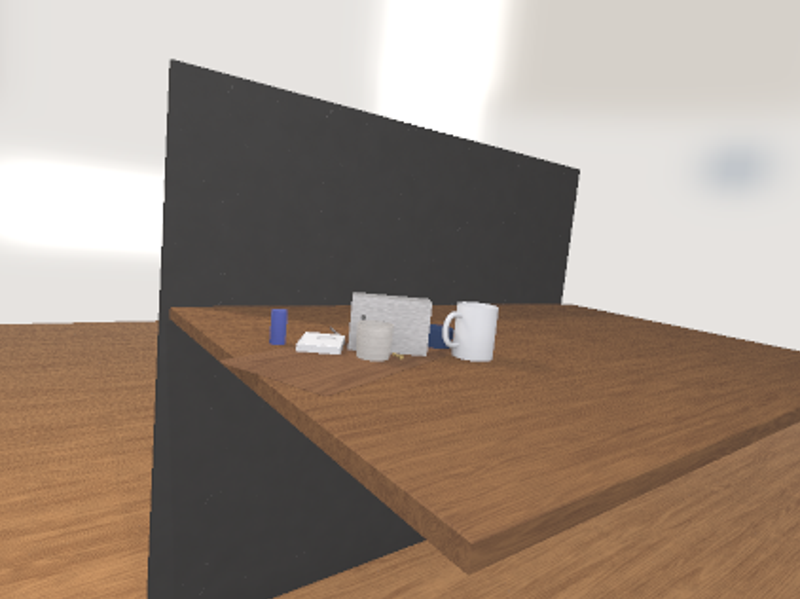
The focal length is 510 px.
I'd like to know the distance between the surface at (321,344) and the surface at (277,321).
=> ~9 centimeters
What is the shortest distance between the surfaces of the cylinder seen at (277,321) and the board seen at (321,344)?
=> ~3 centimeters
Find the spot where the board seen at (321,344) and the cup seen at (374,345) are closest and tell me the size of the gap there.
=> ~3 centimeters
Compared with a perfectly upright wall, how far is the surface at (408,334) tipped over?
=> ~0 deg
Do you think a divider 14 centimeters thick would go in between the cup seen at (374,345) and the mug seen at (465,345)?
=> No
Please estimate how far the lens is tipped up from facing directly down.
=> ~82 deg
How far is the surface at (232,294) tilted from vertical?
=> ~0 deg
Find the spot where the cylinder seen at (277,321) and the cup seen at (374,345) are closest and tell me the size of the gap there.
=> ~13 centimeters
